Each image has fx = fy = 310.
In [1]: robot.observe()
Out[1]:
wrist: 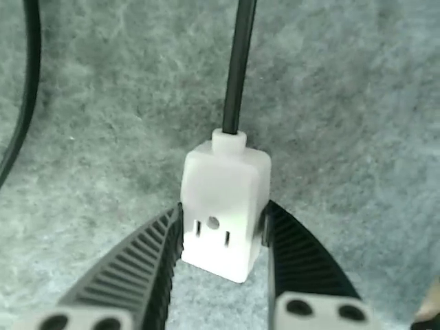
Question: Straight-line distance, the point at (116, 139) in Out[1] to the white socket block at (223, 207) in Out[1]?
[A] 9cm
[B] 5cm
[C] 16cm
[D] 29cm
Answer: B

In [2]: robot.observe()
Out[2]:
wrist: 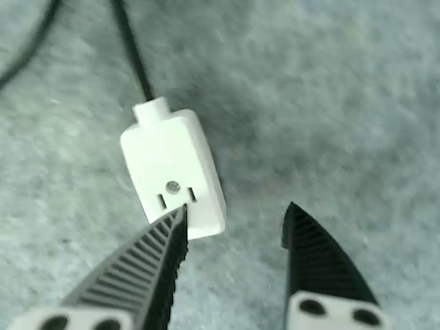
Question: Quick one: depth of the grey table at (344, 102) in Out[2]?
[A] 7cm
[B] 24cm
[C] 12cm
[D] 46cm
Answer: C

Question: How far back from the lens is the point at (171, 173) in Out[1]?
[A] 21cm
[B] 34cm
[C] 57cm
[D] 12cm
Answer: D

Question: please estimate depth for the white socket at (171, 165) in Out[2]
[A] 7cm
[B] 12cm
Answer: B

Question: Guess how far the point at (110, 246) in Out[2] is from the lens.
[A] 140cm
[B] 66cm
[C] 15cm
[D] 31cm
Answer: C

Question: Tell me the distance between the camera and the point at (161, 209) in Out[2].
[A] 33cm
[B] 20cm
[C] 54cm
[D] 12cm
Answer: D

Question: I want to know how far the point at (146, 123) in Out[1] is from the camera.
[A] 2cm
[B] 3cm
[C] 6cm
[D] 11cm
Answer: D

